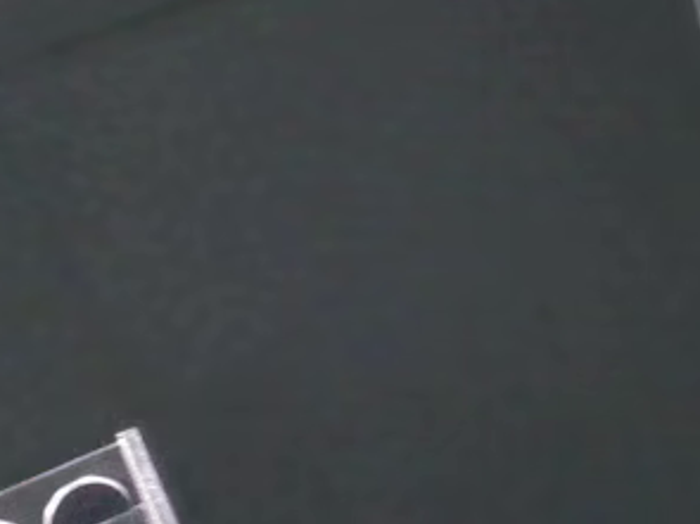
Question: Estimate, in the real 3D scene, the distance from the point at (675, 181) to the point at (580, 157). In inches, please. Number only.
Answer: 1.3

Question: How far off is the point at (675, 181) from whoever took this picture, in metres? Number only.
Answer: 0.488

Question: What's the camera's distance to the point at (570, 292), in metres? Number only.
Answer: 0.463

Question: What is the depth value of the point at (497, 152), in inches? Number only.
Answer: 19.6

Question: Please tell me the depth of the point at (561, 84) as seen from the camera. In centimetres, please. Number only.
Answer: 51.4

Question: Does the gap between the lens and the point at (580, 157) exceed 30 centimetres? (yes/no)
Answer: yes

